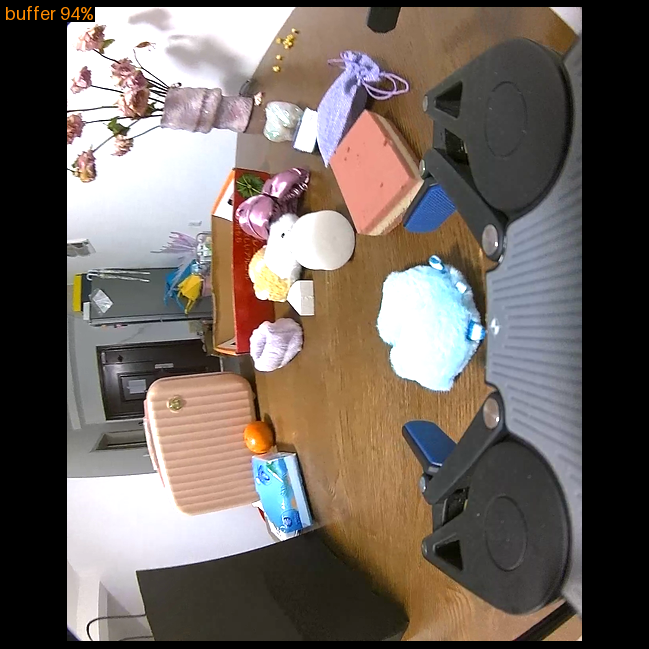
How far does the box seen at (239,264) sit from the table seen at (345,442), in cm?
Looks like 31.5 cm.
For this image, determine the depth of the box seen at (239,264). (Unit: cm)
46.0 cm or so.
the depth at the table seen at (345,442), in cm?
33.6 cm.
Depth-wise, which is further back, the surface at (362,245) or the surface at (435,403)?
The surface at (362,245).
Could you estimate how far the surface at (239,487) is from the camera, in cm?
Its depth is about 55.7 cm.
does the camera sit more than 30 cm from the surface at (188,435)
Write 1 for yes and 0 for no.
1
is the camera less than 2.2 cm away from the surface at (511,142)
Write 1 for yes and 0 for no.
0
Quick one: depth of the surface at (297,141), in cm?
Around 29.9 cm.
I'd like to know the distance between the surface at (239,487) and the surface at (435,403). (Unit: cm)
Looks like 52.8 cm.
